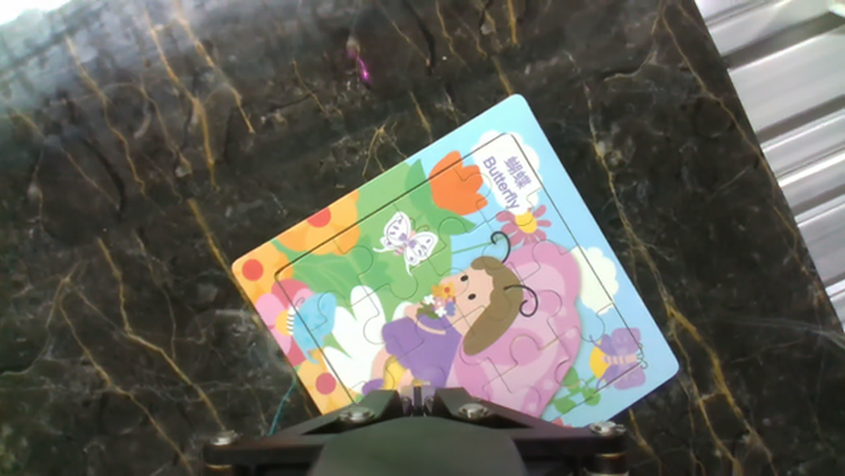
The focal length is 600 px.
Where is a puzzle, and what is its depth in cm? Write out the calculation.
Location: (454, 258)
Edge pixels: (317, 402), (600, 233)
Size in pixels = sqrt((600 - 317)^2 + (402 - 233)^2) = 330 px
True size ≈ 14.6 cm
Distance from the camera = focal length * true size / size in pixels = 600 * 14.6 / 330 = 26.5 cm
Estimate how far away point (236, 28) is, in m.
0.256
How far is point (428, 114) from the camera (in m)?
0.265
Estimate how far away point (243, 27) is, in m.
0.256
